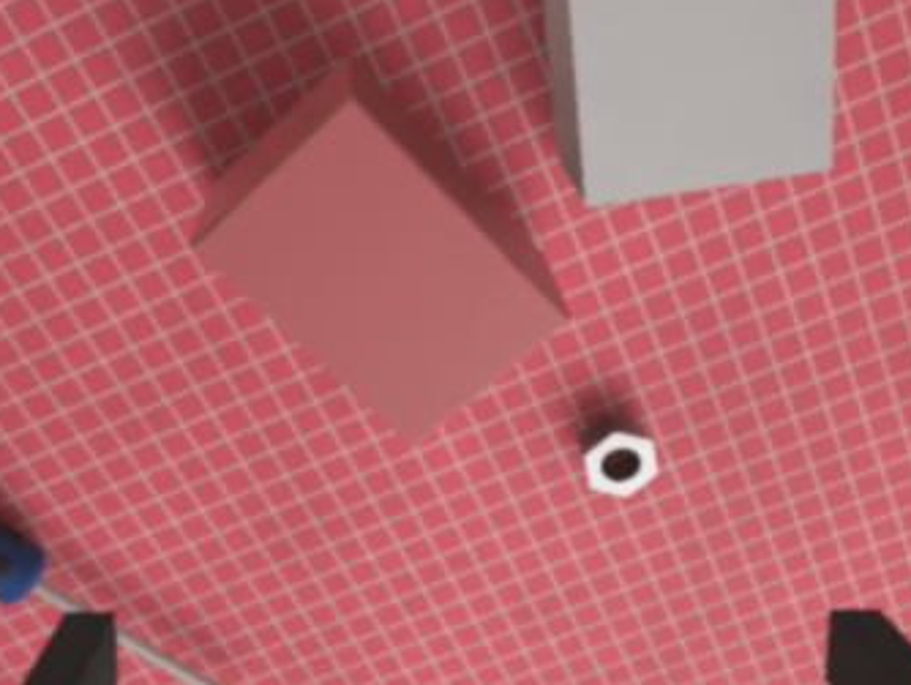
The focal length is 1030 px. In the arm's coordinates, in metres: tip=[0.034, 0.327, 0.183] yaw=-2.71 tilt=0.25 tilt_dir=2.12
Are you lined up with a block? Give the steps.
Block: at (380, 255)
Where the gripper would land: (413, 252)
Error right in the picture ~ -0.008 m
Error up in the picture ~ -0.001 m
Picture right, in the arm's axes = (cos(yaw), sin(yaw)) = (cos(-2.71), sin(-2.71)) = (-0.908, -0.418)
Picture up, in the arm's axes = (-sin(yaw), cos(yaw)) = (0.418, -0.908)
Move = error right * picture right + error up * picture up = -0.008 * (-0.908, -0.418) + (-0.001) * (0.418, -0.908) = (0.007, 0.004) m
Target = tip + move = (0.034, 0.327) + (0.007, 0.004) = (0.041, 0.331) m
Length of the move = sqrt(0.007**2 + 0.004**2) = 0.008 m
Lined up (within 0.02 m)? 0.008 < 0.02, so yes
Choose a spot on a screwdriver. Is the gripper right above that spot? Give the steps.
Screwdriver: at (9, 569)
Where the gripper would land: (413, 252)
Error right in the picture ~ -0.114 m
Error up in the picture ~ -0.106 m
Picture right, in the arm's axes = (cos(yaw), sin(yaw)) = (cos(-2.71), sin(-2.71)) = (-0.908, -0.418)
Picture up, in the arm's axes = (-sin(yaw), cos(yaw)) = (0.418, -0.908)
Move = error right * picture right + error up * picture up = -0.114 * (-0.908, -0.418) + (-0.106) * (0.418, -0.908) = (0.059, 0.144) m
Target = tip + move = (0.034, 0.327) + (0.059, 0.144) = (0.093, 0.471) m
Length of the move = sqrt(0.059**2 + 0.144**2) = 0.156 m
Lined up (within 0.02 m)? 0.156 >= 0.02, so no
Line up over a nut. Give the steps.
Nut: at (623, 470)
Where the gripper would land: (413, 252)
Error right in the picture ~ 0.064 m
Error up in the picture ~ -0.087 m
Picture right, in the arm's axes = (cos(yaw), sin(yaw)) = (cos(-2.71), sin(-2.71)) = (-0.908, -0.418)
Picture up, in the arm's axes = (-sin(yaw), cos(yaw)) = (0.418, -0.908)
Move = error right * picture right + error up * picture up = 0.064 * (-0.908, -0.418) + (-0.087) * (0.418, -0.908) = (-0.094, 0.052) m
Target = tip + move = (0.034, 0.327) + (-0.094, 0.052) = (-0.060, 0.379) m
Length of the move = sqrt((-0.094)**2 + 0.052**2) = 0.107 m
Lined up already (within 0.02 m)? 0.107 >= 0.02, so no
